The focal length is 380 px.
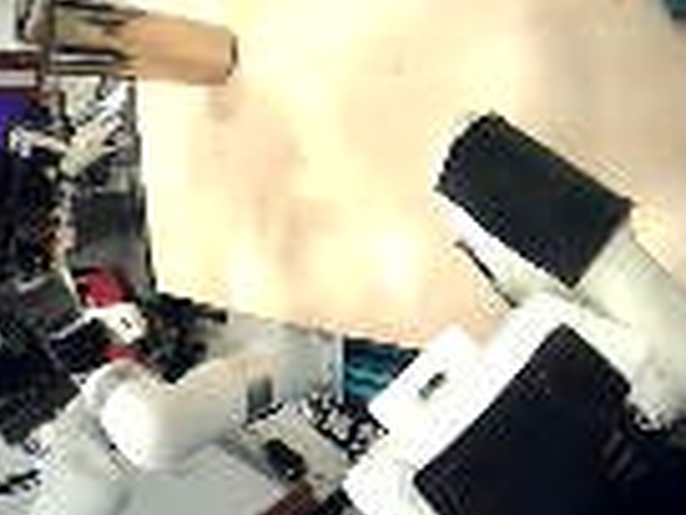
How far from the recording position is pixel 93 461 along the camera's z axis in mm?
371

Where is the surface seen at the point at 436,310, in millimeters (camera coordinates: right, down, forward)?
(103, 58, 423)

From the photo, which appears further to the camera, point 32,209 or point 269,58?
point 269,58

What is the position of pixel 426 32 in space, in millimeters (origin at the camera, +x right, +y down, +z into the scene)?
(96, -231, 366)

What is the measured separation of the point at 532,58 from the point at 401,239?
228 mm

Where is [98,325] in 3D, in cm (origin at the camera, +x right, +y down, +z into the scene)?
(-16.1, 4.9, 22.0)

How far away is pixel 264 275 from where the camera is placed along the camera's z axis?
57.6 centimetres

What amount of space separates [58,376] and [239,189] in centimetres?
41.6

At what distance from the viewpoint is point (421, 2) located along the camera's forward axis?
1.179ft

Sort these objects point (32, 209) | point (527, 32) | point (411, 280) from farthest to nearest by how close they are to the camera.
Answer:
point (411, 280)
point (527, 32)
point (32, 209)

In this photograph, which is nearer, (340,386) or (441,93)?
(441,93)

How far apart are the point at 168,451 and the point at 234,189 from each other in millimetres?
393

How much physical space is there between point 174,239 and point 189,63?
37.8 cm

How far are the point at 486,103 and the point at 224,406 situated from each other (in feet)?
1.463

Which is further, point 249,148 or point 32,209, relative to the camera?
point 249,148

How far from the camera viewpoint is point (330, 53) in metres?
0.436

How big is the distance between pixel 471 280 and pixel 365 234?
0.437ft

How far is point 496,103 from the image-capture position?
1.130 ft

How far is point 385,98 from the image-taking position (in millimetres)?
409

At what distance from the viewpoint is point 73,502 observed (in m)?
0.338

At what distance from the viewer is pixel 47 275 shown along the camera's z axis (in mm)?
212

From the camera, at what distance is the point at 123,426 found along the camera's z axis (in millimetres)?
378

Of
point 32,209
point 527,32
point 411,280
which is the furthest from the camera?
point 411,280
